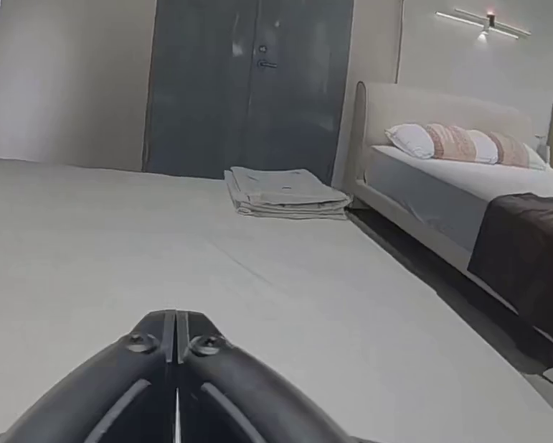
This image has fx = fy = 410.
Operator: Order pixel (272, 302) and pixel (156, 113) by distance to the camera: which is closest?
Robot: pixel (272, 302)
Operator: Is it pixel (307, 17) or pixel (488, 269) that's closer to the camera?
Robot: pixel (488, 269)
Operator: I'd like to know the distance between pixel (156, 113) and pixel (109, 63). [m]
Robot: 0.48
Operator: What's nearer the camera in this picture, pixel (219, 196) or pixel (100, 127)?
Robot: pixel (219, 196)
